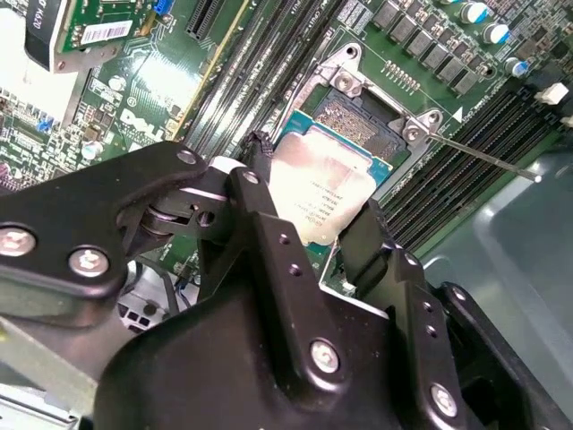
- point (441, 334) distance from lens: 0.089 m.
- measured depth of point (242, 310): 0.073 m.
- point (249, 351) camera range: 0.066 m.
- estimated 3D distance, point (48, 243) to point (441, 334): 0.089 m.
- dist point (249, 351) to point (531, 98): 0.184 m.
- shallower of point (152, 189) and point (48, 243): Point (48, 243).
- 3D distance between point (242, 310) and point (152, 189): 0.039 m.
